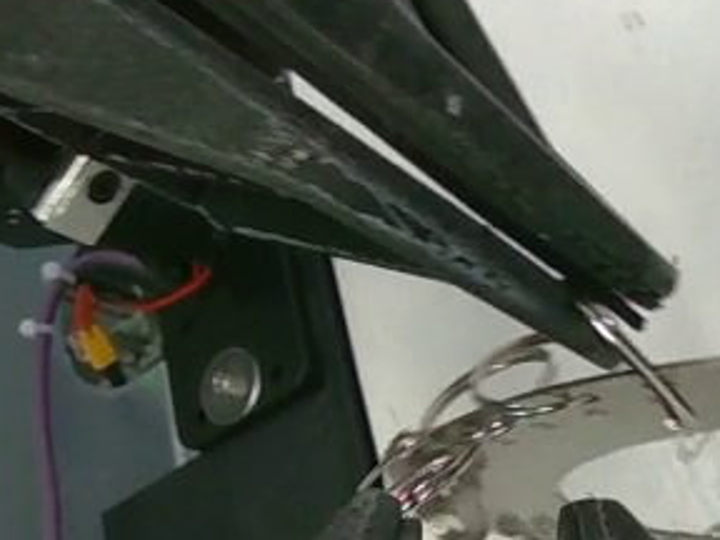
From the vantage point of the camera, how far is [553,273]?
0.124 m

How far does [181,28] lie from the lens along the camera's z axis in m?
0.118

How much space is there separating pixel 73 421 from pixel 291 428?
13.3 cm

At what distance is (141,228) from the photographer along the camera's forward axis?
17.12 inches

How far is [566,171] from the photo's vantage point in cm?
11.9

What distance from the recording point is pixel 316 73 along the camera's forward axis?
11.9cm

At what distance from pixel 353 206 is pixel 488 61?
44 millimetres

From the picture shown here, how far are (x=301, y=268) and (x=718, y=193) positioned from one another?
167mm

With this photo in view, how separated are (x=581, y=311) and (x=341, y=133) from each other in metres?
0.033

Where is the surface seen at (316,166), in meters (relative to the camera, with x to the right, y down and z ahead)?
(-0.004, -0.011, 0.119)

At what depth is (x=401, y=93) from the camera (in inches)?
4.61

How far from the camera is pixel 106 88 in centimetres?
11.9

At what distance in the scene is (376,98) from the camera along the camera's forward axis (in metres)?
0.117

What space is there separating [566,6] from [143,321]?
21.2cm

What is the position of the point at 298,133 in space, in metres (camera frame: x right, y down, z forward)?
(-0.006, -0.014, 0.119)

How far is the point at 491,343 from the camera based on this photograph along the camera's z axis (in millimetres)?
356

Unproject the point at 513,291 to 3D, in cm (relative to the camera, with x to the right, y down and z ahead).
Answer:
(1.7, 0.2, 12.0)
